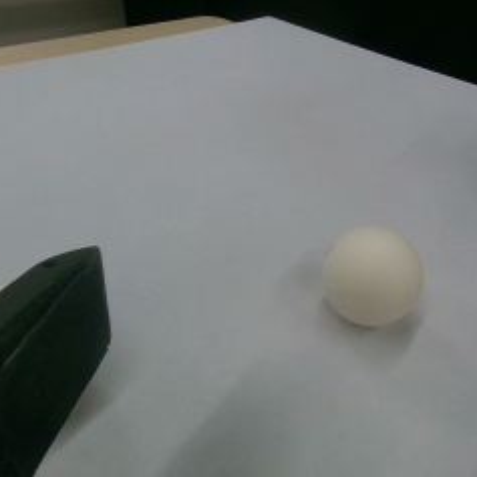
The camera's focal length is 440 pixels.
Operator: What width must the gripper clear to close on the white ball near (373,268), in millimetres?
Robot: ~37 millimeters
Operator: Along the viewing direction, how far away is the white ball near (373,268), in millimetres?
Robot: ~162 millimeters
